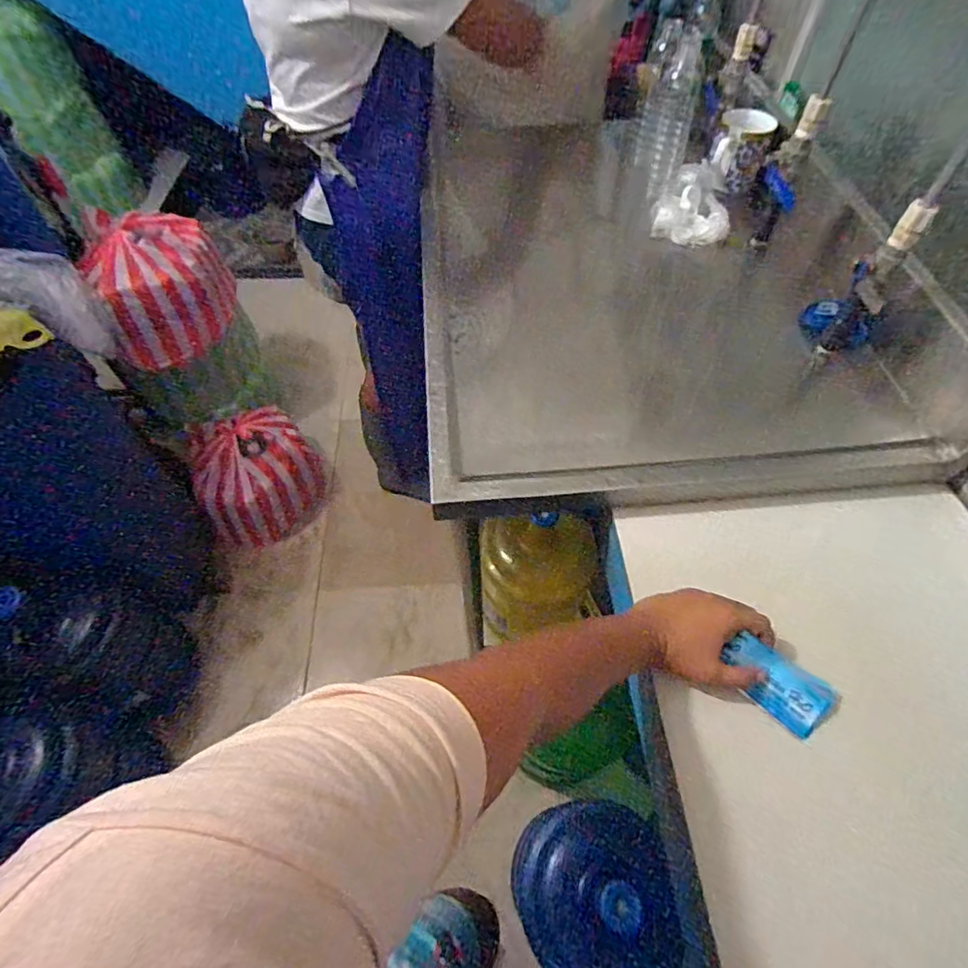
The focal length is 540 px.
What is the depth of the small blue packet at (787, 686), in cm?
50.9
